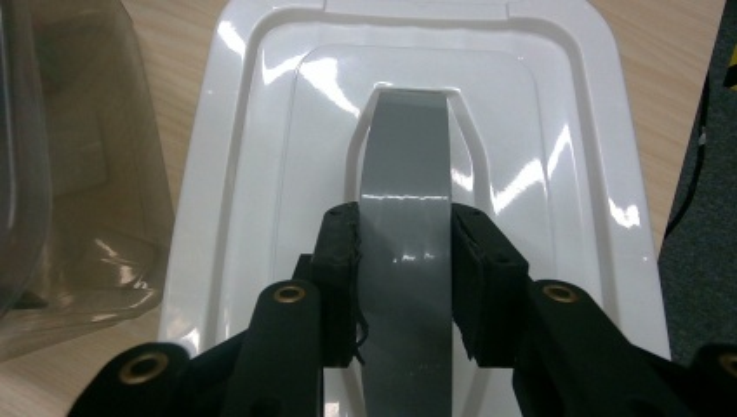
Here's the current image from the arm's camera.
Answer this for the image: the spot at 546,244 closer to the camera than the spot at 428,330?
No

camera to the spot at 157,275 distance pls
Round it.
Around 20 cm

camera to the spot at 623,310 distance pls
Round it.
Around 11 cm

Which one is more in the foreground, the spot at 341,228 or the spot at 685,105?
The spot at 341,228

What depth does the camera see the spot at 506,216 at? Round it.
Around 14 cm

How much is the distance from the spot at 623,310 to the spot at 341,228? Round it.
Around 9 cm

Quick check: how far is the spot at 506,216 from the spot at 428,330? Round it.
Around 7 cm

